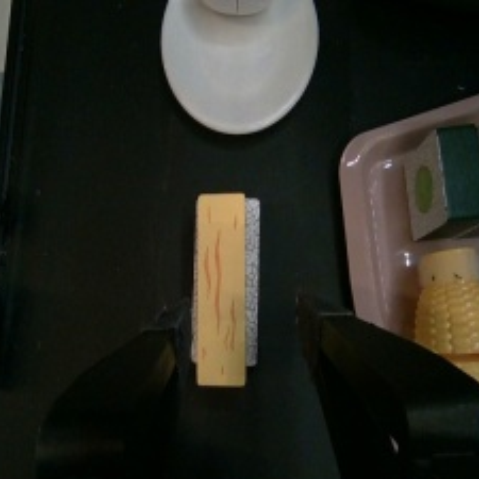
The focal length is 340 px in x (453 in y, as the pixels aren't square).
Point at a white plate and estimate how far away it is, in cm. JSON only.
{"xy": [239, 54], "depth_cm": 22.2}
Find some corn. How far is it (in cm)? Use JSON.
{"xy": [463, 320], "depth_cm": 15.9}
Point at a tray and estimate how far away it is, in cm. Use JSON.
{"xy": [373, 162], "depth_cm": 19.9}
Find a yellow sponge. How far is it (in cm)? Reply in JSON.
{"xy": [228, 288], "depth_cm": 18.5}
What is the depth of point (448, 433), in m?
0.070
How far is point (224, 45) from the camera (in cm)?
22.3
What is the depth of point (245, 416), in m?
0.202
